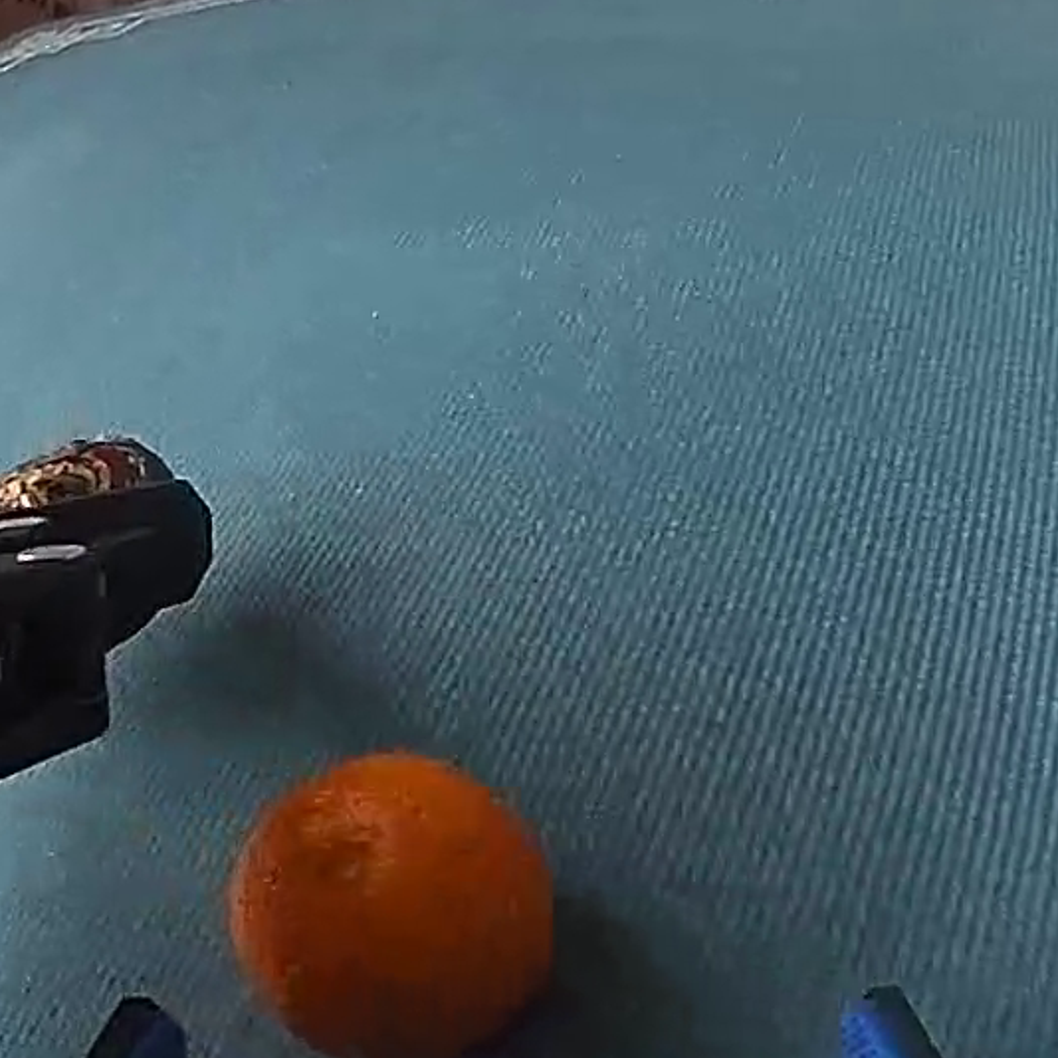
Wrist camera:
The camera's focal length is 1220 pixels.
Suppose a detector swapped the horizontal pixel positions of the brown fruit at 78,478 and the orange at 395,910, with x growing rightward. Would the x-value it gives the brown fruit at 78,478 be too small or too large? too large
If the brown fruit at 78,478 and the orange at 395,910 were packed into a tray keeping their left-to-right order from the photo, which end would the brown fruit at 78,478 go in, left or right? left
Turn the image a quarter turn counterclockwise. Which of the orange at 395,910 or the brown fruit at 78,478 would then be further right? the orange
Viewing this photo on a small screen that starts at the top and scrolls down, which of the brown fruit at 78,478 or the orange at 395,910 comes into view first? the brown fruit
